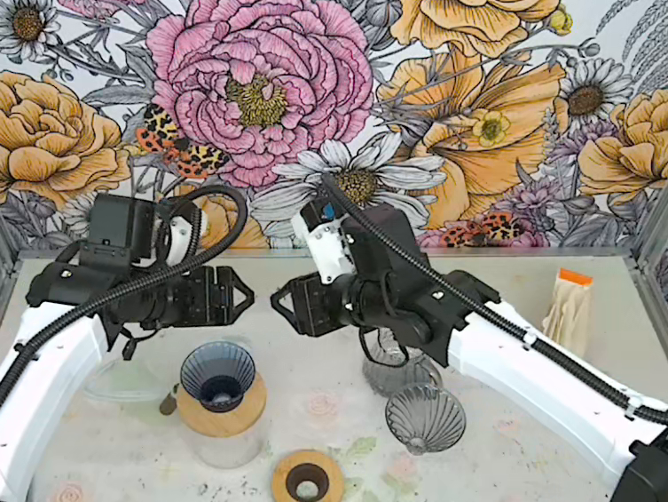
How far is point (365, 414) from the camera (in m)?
1.031
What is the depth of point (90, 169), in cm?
114.2
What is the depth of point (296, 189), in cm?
117.4
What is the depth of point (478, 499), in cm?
93.7
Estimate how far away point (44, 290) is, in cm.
58.3
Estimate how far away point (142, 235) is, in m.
0.669
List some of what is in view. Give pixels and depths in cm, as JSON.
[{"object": "grey ribbed glass dripper", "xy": [426, 418], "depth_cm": 97.6}]
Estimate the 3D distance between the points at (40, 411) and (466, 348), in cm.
35.4
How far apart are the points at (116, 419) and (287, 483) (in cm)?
28.9
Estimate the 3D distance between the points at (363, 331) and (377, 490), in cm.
30.0
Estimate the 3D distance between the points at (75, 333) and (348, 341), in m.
0.638
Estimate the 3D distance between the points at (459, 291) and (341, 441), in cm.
47.9
